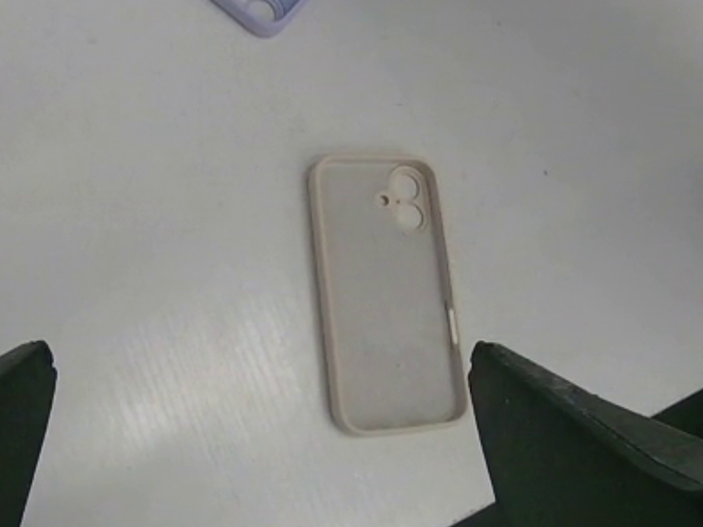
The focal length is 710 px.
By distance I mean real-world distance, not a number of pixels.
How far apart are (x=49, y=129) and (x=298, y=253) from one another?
0.141m

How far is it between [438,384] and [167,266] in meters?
0.158

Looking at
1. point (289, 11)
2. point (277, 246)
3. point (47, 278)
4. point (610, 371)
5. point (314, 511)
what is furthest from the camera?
point (610, 371)

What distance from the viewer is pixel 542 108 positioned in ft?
1.507

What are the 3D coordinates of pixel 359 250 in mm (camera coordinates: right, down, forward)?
(3, -7, 387)

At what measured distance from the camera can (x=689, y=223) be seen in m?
0.484

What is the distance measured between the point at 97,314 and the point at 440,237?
192 millimetres

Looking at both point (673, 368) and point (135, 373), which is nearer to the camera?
point (135, 373)

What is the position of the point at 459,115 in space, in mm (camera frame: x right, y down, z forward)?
(64, -89, 434)

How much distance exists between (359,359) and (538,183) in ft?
0.538

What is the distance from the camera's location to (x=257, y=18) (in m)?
0.385

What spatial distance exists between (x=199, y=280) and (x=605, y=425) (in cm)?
27.2

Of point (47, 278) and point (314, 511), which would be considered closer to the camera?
point (47, 278)

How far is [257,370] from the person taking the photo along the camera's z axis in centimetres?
35.0

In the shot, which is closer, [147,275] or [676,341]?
[147,275]

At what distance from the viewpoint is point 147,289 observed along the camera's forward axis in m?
0.338

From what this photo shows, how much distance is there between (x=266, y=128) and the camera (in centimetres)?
38.2

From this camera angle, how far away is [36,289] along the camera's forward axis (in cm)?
31.7

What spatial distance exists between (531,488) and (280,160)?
28.7 centimetres

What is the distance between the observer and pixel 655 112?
496mm

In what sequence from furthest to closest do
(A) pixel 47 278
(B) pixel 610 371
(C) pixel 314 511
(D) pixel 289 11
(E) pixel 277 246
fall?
(B) pixel 610 371 → (D) pixel 289 11 → (E) pixel 277 246 → (C) pixel 314 511 → (A) pixel 47 278

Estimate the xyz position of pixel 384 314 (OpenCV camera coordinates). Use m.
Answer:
(0.017, 0.028, 0.384)

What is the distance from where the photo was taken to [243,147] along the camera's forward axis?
37.5 centimetres
